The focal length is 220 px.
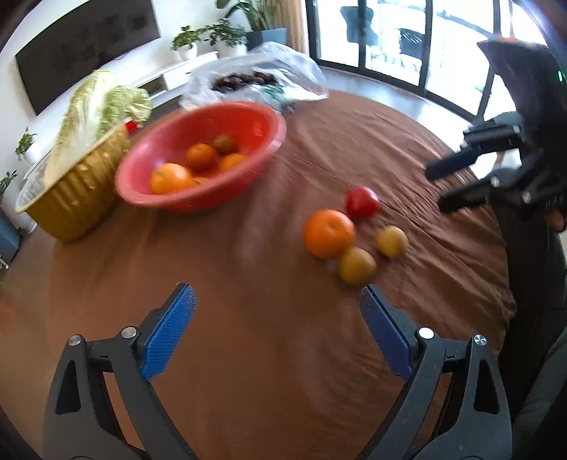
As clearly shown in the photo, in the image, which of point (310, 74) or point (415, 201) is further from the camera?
point (310, 74)

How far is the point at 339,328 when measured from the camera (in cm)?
14.1

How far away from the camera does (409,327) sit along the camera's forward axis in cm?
6.9

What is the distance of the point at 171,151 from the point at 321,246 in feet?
0.793

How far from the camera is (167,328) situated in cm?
7.6

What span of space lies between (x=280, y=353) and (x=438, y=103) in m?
2.379

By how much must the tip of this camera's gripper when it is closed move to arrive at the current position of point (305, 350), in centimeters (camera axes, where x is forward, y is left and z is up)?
(0.4, -2.0, -5.2)

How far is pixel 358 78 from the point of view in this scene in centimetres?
180.4

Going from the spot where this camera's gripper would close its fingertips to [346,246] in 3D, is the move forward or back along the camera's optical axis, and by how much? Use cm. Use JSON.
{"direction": "forward", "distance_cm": 2.7}

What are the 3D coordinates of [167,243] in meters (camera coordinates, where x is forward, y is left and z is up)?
(0.201, 0.111, -0.016)

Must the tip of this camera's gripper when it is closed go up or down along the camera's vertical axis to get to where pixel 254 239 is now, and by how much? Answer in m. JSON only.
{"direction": "up", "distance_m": 0.024}

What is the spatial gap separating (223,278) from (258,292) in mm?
32

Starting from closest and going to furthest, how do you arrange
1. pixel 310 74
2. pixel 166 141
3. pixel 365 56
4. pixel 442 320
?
1. pixel 442 320
2. pixel 166 141
3. pixel 310 74
4. pixel 365 56

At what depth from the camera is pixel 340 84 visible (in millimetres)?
1680

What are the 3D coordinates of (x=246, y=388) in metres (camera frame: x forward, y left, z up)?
(0.120, 0.021, -0.112)

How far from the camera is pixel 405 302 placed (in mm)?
144

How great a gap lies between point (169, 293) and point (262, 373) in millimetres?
103

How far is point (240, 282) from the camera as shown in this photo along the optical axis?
171mm

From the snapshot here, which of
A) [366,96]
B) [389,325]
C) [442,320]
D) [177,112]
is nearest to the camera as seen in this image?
[389,325]

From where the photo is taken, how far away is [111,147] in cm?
21.6

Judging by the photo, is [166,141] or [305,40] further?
[305,40]

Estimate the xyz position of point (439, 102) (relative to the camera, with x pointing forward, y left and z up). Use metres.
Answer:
(1.394, -1.548, 1.195)

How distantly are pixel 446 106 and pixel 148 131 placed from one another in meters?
2.325

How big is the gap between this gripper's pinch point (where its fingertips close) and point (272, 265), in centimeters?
4.7

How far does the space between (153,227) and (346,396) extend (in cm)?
24.0

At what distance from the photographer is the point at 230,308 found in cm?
15.8
